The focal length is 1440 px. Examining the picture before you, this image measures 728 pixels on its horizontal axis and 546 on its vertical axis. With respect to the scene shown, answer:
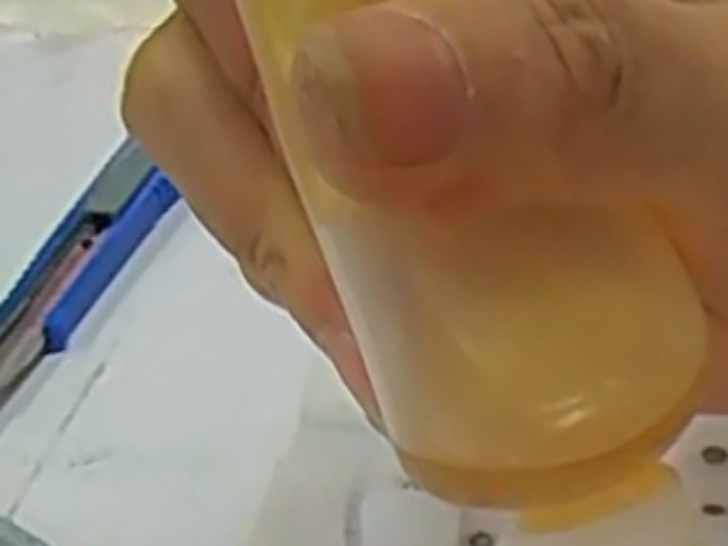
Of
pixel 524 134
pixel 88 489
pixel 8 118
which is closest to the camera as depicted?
pixel 524 134

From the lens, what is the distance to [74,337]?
31.5 cm

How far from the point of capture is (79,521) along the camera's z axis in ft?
0.86

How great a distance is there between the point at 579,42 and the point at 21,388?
19.5 centimetres

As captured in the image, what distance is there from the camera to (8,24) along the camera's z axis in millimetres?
494

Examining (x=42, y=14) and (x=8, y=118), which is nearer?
(x=8, y=118)

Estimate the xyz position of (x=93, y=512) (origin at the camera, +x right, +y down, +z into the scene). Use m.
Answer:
(-0.050, 0.044, 0.263)

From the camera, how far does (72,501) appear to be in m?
0.27

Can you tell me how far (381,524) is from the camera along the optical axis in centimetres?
22.0

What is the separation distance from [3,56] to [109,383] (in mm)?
189

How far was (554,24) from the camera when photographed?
5.08 inches

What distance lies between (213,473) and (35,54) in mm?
232

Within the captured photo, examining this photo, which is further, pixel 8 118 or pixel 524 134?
pixel 8 118

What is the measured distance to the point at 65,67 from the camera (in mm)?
446

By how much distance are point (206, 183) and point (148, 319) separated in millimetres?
166

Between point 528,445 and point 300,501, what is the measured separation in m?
0.10

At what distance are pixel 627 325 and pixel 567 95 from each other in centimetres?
2.5

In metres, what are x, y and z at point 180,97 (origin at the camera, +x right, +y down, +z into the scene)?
(-0.020, -0.019, 0.160)

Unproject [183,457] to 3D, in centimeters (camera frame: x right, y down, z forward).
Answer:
(-3.5, 3.5, 27.6)

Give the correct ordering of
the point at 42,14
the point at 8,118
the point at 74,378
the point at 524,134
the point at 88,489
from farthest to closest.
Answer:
the point at 42,14
the point at 8,118
the point at 74,378
the point at 88,489
the point at 524,134

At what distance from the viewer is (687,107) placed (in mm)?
138

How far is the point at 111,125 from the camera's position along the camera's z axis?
0.43 m
